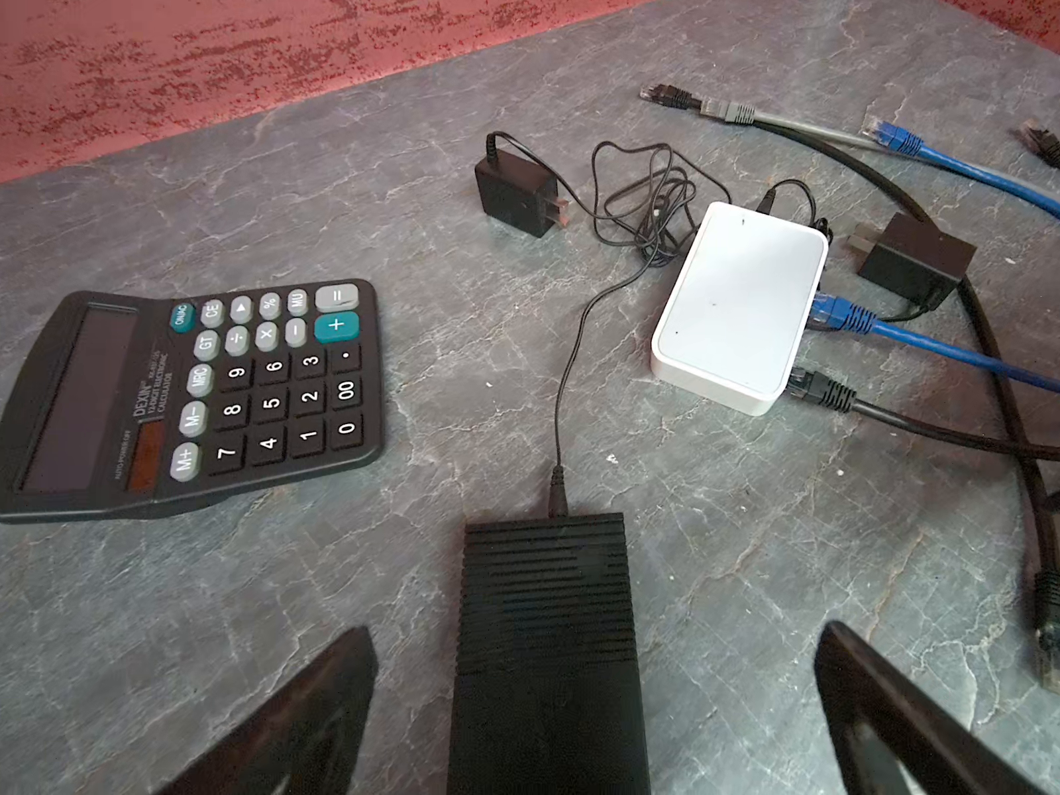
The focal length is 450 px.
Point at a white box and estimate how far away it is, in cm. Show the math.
Pixel: (738, 307)
Endpoints: (707, 397), (767, 215)
Span in pixels = √((767 − 707)² + (397 − 215)²) = 192 px
True span ≈ 10.8 cm
Distance = focal length × true span / span in pixels = 450 × 10.8 / 192 = 25.3 cm
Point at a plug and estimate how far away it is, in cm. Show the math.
Pixel: (919, 260)
Endpoints: (855, 229), (959, 282)
Span in pixels = √((959 − 855)² + (282 − 229)²) = 117 px
True span ≈ 6.9 cm
Distance = focal length × true span / span in pixels = 450 × 6.9 / 117 = 26.5 cm
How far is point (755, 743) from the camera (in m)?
0.170
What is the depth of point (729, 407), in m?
0.242
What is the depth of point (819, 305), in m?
0.242
